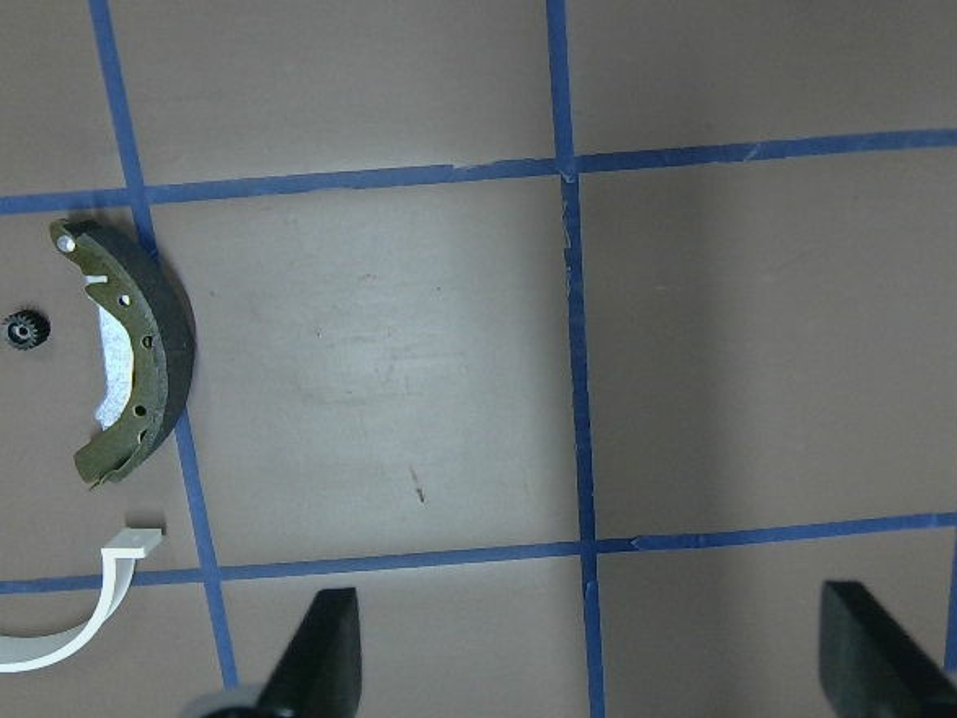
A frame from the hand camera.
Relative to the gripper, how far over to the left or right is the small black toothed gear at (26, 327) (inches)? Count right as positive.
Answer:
-11.8
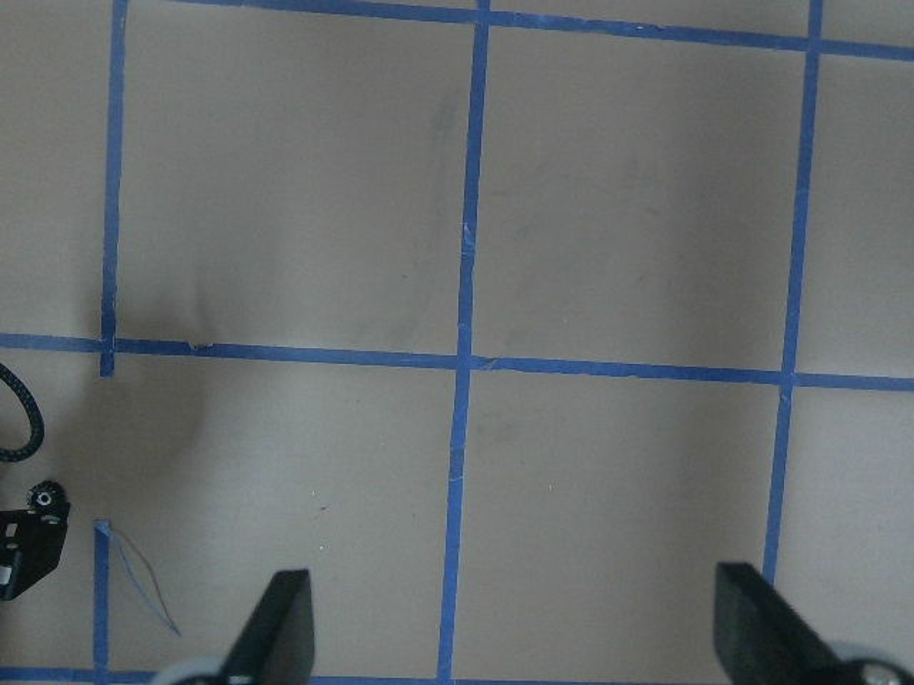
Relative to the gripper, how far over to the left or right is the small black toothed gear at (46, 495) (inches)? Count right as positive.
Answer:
-11.7
